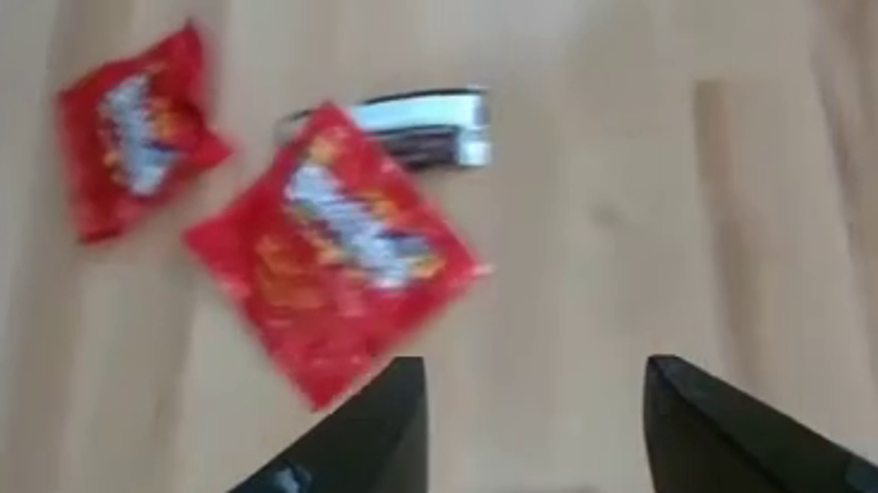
Is the red candy packet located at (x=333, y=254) under 50 millimetres across? Reply YES or NO.

NO

Moving the red pack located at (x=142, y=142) horizontally to reach the red candy packet: right or left?

right

Picture-wise, does getting the red pack to the red candy packet require moving it down or up?

down

